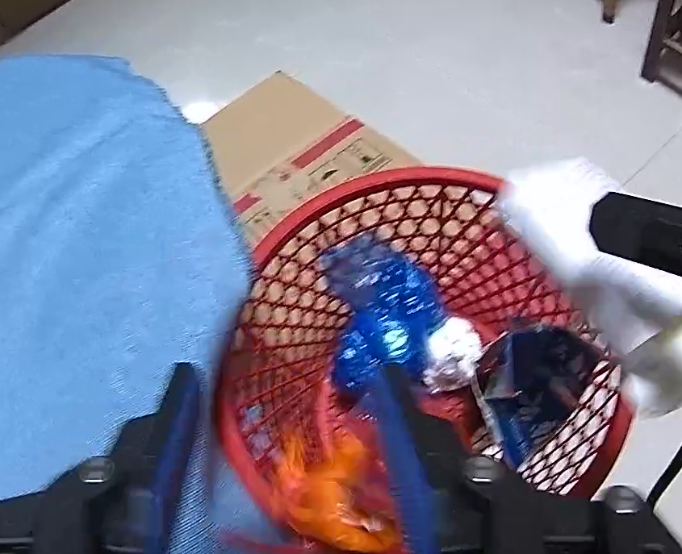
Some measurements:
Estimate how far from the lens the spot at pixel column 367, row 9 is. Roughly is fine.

roughly 140 centimetres

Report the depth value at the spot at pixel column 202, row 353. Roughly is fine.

roughly 23 centimetres

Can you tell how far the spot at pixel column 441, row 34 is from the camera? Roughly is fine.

roughly 128 centimetres

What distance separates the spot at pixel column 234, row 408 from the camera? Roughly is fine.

roughly 26 centimetres

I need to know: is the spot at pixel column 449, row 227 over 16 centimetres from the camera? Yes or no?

yes

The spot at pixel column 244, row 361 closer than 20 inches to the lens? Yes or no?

yes

